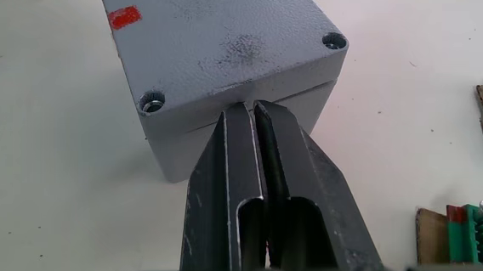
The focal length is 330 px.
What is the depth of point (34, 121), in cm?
15.7
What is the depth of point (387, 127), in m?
0.151
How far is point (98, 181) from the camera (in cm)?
13.9
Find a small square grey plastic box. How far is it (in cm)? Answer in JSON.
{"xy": [216, 30], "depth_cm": 10.9}
